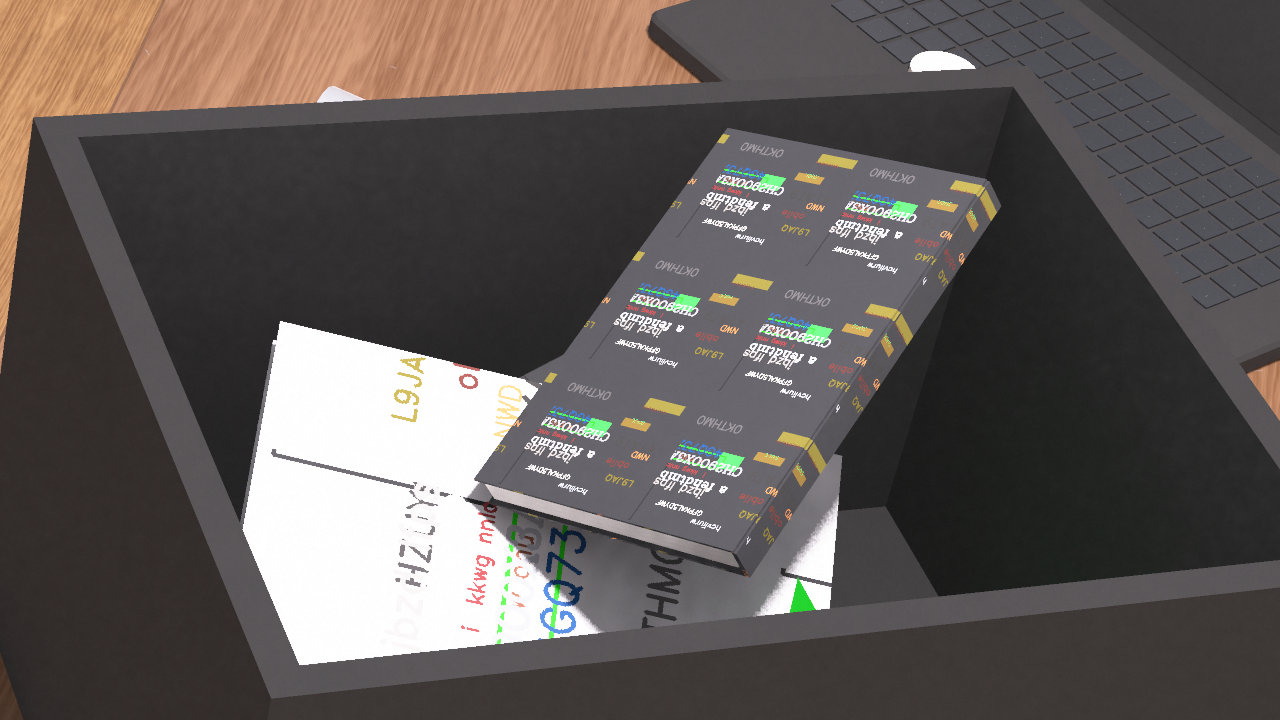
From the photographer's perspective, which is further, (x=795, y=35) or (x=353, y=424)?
(x=795, y=35)

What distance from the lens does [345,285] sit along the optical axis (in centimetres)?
154.7

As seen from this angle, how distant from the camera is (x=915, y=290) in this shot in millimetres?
1443

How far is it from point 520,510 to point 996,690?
0.637 ft

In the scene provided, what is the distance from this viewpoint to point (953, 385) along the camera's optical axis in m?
1.668

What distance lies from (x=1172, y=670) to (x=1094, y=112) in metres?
0.630

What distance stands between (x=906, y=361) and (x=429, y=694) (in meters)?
0.452

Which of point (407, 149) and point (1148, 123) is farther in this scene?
point (1148, 123)

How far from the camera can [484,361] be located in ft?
5.241

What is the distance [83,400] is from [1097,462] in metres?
0.391

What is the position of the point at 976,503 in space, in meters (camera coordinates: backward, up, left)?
(-1.657, -0.058, -0.135)

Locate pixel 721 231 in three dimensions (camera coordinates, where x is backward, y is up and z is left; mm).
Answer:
(-1502, 47, -30)

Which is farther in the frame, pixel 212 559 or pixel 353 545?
pixel 353 545

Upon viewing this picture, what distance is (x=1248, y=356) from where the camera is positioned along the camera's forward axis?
1.857 metres

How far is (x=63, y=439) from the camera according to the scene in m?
1.456

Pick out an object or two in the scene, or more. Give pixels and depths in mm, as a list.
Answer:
- book (739,348): 1457 mm

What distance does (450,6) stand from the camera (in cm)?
197.3

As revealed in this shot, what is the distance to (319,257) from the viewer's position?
1534 mm
